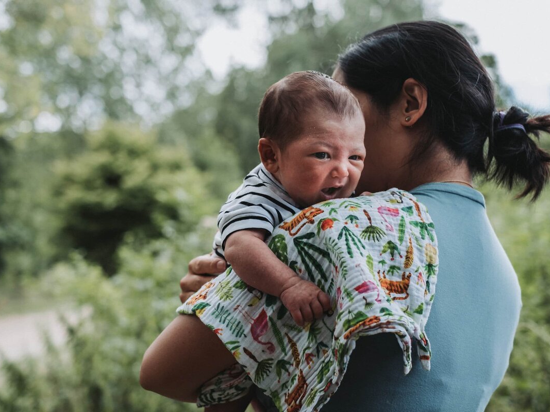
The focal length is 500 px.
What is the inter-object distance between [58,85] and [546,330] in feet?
40.2

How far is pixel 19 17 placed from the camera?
5.87 m

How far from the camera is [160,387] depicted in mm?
1025

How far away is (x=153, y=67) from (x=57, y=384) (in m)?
11.4

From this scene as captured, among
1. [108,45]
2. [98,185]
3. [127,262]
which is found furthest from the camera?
[108,45]

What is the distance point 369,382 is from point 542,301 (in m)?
2.45

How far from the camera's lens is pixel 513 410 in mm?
2500

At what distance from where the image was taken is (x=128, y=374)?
3011mm

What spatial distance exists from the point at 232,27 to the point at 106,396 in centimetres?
988

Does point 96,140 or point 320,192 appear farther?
point 96,140

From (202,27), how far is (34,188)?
5782 millimetres

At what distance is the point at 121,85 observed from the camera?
13141 mm

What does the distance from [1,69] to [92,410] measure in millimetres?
4512

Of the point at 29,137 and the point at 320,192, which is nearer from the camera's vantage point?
the point at 320,192

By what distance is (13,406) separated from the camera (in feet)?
9.78

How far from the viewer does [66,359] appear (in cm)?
329

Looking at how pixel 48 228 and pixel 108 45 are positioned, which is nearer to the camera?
pixel 48 228

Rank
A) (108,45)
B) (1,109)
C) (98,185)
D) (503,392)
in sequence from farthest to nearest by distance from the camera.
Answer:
(108,45), (98,185), (1,109), (503,392)

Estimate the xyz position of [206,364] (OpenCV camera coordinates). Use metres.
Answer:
(-0.13, 0.30, 0.95)

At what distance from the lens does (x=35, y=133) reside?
1212 cm

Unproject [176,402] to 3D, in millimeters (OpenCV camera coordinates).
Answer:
(-565, 1131, 2860)

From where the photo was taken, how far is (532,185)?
4.16 feet

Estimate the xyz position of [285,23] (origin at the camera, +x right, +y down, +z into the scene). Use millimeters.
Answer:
(237, -4010, 10964)
